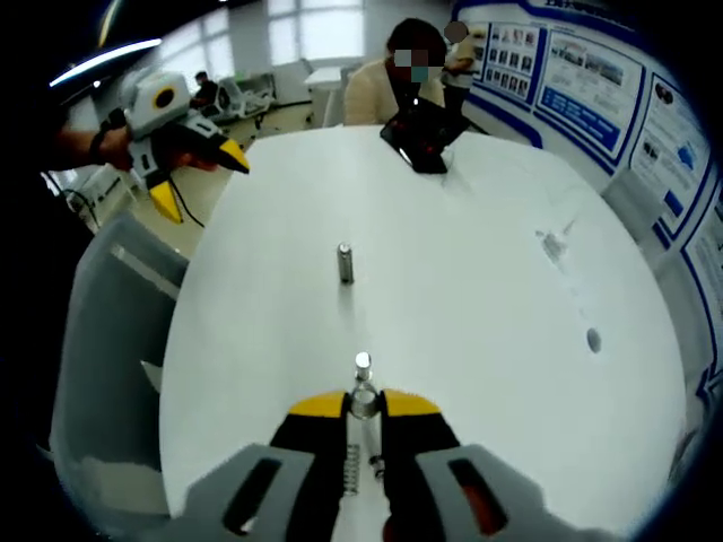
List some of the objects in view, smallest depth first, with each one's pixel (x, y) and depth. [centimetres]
metal spring: [351, 464]; 16.5 cm
white desk: [501, 290]; 27.2 cm
black electronic device: [419, 132]; 43.0 cm
white desk: [324, 82]; 135.4 cm
gray chair: [334, 116]; 163.5 cm

